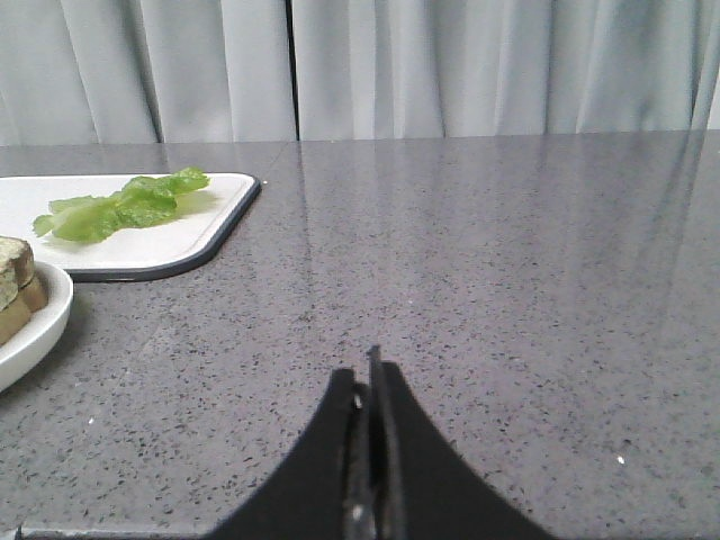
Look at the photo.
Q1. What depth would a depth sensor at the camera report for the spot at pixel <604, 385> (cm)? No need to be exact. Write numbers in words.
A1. twenty-six centimetres

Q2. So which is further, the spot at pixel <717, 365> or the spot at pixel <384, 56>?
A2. the spot at pixel <384, 56>

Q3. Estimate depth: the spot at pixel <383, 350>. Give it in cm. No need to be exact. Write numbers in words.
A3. twenty-nine centimetres

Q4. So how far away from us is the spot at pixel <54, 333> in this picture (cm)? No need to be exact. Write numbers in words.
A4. twenty-nine centimetres

